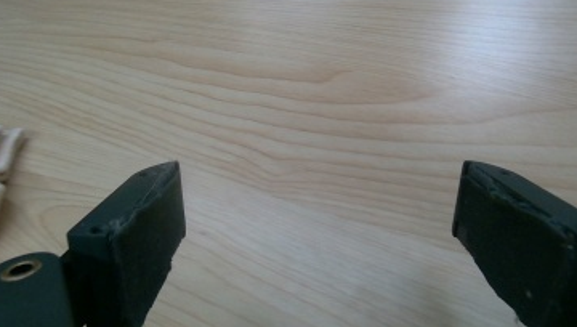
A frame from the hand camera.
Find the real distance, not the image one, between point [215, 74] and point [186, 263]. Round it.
11 cm.

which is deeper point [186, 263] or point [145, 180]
Point [186, 263].

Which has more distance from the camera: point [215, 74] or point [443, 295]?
Point [215, 74].

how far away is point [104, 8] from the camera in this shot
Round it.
28 cm.

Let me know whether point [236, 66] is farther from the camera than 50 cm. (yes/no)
No.

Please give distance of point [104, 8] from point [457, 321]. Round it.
32 cm.

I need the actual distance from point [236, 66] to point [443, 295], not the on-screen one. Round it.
16 cm.

